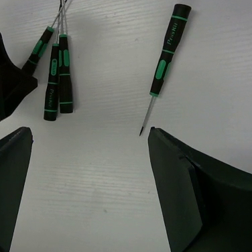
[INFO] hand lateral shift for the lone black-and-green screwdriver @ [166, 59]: Right by 3in
